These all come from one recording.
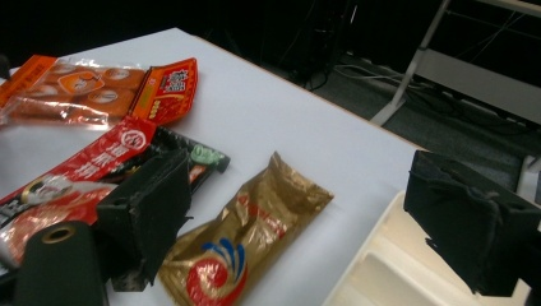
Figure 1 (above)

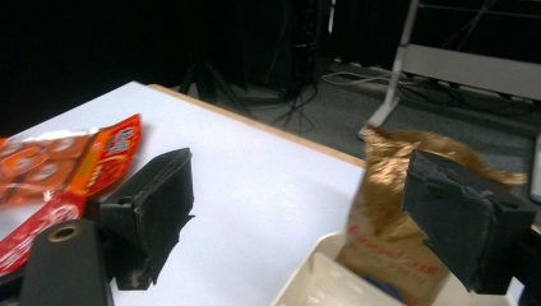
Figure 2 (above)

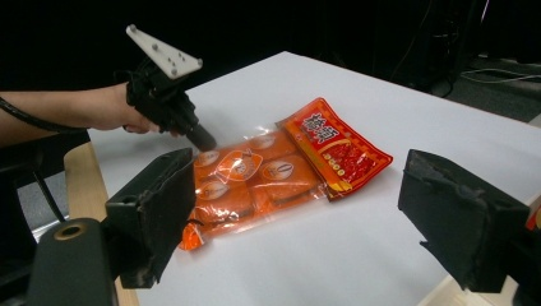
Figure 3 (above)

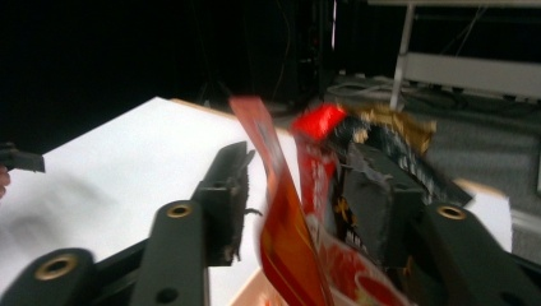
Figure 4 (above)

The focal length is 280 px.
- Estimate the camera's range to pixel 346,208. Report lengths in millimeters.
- Approx. 219 mm.
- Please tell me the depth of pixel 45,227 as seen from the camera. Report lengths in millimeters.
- Approx. 429 mm.
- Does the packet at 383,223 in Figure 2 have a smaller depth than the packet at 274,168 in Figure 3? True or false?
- True.
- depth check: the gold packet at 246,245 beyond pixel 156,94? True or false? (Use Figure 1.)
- False.
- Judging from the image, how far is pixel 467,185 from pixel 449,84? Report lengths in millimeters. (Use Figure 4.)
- Approx. 1326 mm.
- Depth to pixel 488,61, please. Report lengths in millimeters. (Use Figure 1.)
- Approx. 1540 mm.
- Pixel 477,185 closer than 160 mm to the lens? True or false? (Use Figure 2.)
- True.
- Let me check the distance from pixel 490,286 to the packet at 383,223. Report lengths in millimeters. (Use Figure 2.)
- Approx. 131 mm.
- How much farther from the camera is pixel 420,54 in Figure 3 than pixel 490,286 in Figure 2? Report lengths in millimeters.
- 1391 mm.
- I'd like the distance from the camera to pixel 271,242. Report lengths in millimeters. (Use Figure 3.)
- Approx. 284 mm.
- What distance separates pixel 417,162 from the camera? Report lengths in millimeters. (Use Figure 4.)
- Approx. 169 mm.
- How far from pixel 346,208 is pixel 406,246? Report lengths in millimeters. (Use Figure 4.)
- Approx. 149 mm.
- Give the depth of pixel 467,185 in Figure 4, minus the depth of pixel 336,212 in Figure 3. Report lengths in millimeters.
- 114 mm.
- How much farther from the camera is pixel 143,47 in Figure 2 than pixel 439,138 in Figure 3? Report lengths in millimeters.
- 1028 mm.
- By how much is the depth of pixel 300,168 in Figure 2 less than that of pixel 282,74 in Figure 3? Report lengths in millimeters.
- 195 mm.
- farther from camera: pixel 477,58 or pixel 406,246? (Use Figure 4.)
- Pixel 477,58.
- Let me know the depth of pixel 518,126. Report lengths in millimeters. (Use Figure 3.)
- Approx. 364 mm.
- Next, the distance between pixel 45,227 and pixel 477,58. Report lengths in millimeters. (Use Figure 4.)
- Approx. 2011 mm.
